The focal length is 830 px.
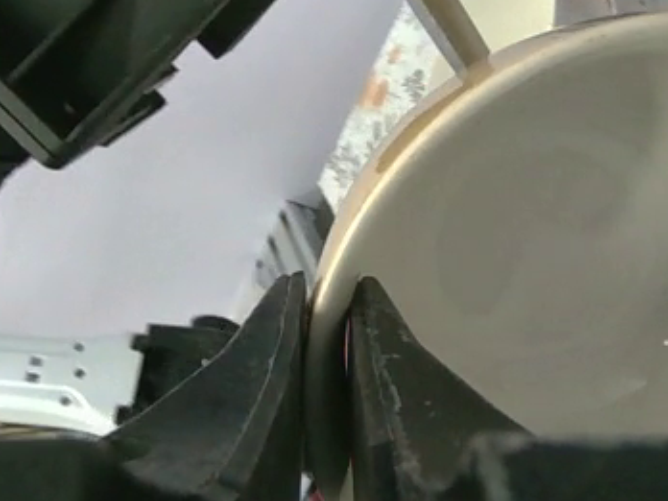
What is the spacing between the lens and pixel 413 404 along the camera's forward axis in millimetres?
88

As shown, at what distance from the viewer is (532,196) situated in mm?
172

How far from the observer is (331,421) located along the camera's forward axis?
105mm

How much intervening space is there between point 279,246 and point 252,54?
0.190m

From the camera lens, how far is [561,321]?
186mm

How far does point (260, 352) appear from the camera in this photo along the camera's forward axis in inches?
4.08

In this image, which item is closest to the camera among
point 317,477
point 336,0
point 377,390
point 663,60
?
point 377,390

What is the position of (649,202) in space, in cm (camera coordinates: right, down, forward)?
(6.6, -1.0, 17.4)

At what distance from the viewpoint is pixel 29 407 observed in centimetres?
49.7

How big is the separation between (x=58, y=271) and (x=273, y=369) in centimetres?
76.3

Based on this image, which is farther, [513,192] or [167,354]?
[167,354]

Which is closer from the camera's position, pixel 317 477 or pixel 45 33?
pixel 317 477

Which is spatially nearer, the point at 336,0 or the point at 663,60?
the point at 663,60

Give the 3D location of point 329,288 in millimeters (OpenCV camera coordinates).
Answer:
(-1, 6, 128)

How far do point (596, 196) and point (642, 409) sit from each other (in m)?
0.049

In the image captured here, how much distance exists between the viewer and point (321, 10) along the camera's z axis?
74.9cm

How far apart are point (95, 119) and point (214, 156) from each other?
1.936 ft

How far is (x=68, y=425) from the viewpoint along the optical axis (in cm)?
50.4

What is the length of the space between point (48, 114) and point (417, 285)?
10.8 cm

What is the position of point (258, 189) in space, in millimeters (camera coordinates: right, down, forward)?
(-75, -62, 823)

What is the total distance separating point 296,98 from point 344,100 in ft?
0.155

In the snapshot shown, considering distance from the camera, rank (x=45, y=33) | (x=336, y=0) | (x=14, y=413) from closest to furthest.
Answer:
(x=45, y=33) → (x=14, y=413) → (x=336, y=0)

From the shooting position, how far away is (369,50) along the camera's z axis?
30.50 inches
